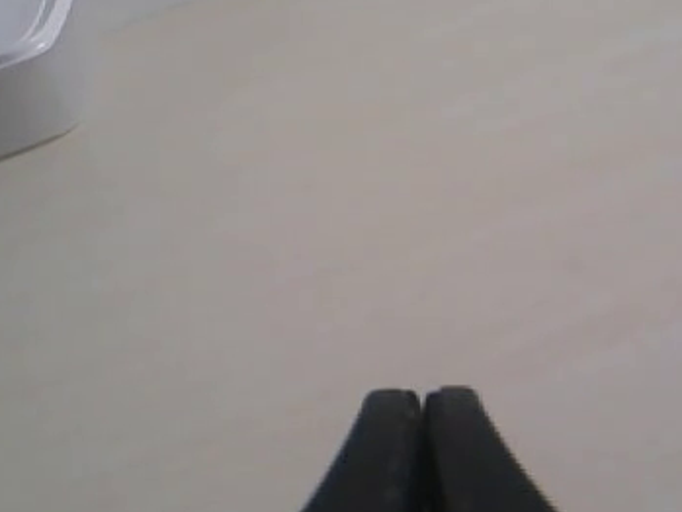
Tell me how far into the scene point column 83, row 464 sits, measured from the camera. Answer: 376 millimeters
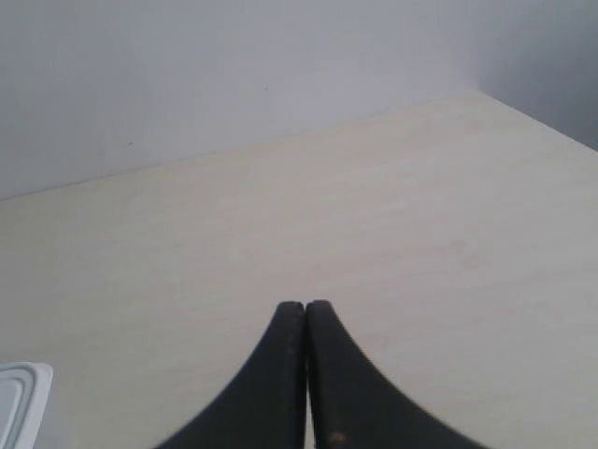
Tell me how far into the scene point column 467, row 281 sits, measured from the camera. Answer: 387 millimeters
